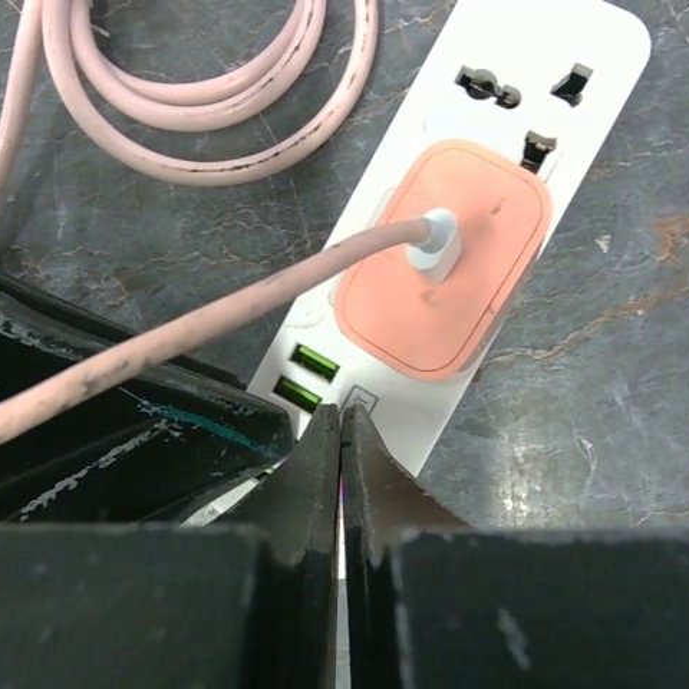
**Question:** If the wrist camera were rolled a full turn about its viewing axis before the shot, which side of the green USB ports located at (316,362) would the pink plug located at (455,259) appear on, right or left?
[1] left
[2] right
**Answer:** 2

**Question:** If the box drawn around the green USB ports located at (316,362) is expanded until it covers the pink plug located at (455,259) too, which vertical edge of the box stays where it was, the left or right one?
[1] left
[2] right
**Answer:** 1

